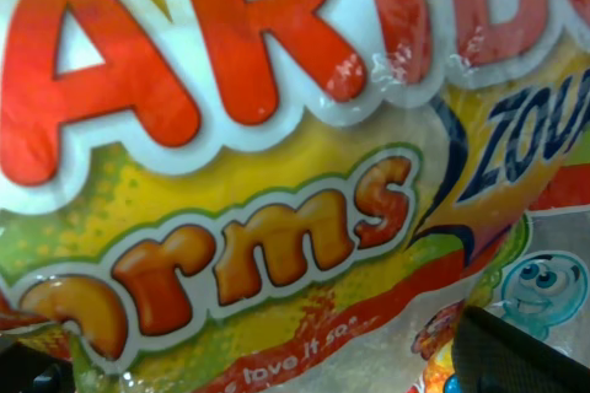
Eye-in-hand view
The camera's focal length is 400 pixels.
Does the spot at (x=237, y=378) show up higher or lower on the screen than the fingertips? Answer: In the shot, the spot at (x=237, y=378) appears lower than the fingertips.
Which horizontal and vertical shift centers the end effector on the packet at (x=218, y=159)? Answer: 5 mm left and 52 mm up in the gripper frame.
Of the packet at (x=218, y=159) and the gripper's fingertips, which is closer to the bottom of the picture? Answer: The gripper's fingertips are nearer the bottom of the picture than the packet at (x=218, y=159).
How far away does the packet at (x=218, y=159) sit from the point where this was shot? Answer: About 53 mm.
